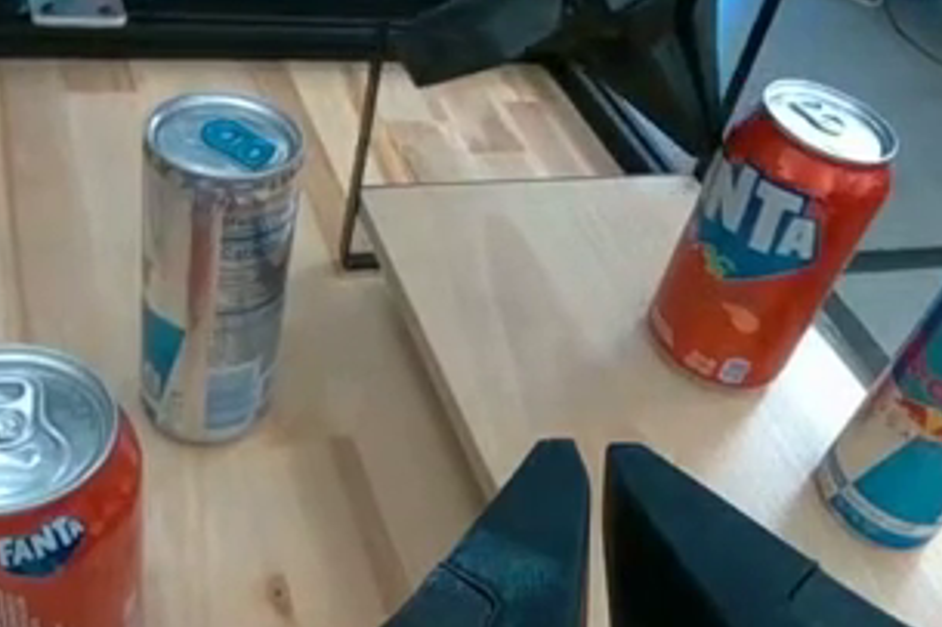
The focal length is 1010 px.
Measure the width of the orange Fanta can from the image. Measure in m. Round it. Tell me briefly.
About 0.07 metres, judging by the image.
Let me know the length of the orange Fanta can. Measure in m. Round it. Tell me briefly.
It comes to about 0.13 metres.
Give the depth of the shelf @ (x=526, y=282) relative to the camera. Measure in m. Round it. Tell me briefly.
I'd say 0.46 metres.
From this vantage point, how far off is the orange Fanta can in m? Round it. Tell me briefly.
I'd say 0.40 metres.
